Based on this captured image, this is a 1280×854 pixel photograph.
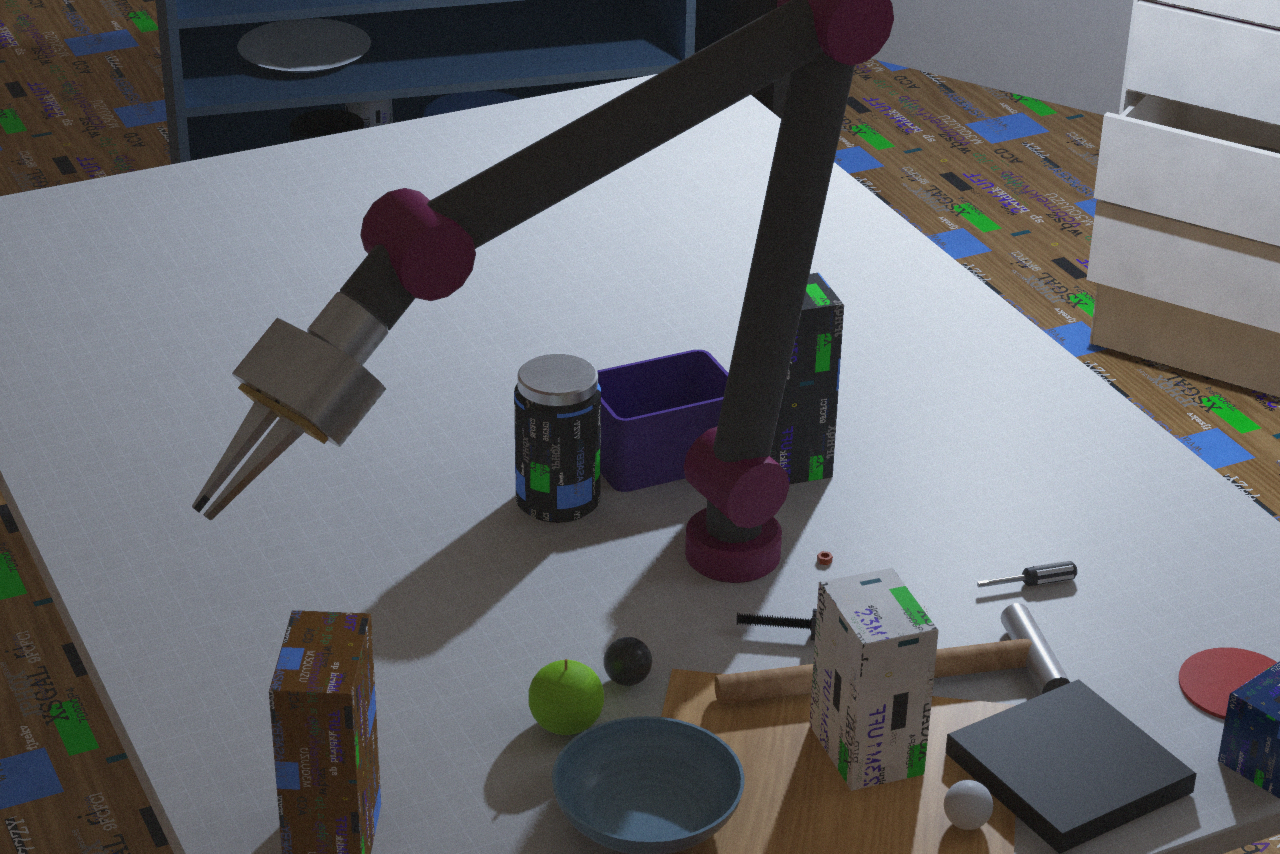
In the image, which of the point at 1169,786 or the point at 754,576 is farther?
the point at 754,576

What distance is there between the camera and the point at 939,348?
104.79 inches

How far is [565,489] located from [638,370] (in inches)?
7.26

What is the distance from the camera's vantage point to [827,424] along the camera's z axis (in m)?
2.406

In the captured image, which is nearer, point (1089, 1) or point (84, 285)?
point (84, 285)

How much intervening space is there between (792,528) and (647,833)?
0.467 meters

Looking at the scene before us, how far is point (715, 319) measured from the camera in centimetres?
270.8

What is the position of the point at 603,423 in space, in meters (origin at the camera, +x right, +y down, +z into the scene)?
(-0.036, -0.003, 2.406)

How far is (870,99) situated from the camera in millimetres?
4693

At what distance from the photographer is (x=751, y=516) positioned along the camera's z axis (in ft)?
7.402

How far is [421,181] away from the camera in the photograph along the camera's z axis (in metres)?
2.985

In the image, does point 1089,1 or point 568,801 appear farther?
point 1089,1

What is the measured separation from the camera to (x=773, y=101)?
371.3cm

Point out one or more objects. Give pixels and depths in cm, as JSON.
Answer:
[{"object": "screwdriver", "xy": [1039, 575], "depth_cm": 228.1}, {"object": "box", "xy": [872, 678], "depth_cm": 198.0}]

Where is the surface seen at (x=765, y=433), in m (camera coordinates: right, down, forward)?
(0.114, 0.006, 2.231)

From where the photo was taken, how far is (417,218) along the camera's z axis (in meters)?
1.986

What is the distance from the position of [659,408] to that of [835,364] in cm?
21.8

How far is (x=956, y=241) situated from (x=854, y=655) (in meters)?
2.312
